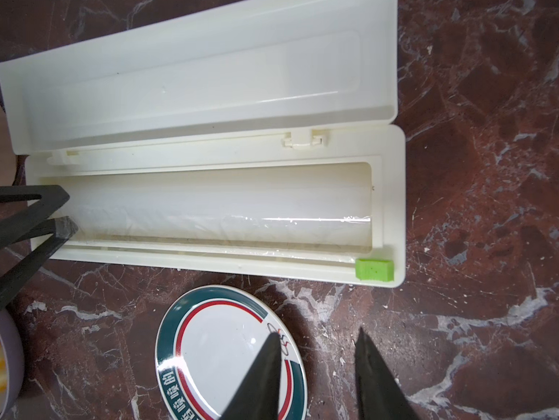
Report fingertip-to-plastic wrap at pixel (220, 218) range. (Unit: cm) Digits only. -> 12.5
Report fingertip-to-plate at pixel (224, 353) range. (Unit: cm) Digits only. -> 23.1
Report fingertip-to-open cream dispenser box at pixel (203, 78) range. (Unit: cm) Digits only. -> 17.7
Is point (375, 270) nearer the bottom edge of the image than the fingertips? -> no
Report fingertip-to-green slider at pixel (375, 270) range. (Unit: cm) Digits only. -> 6.0
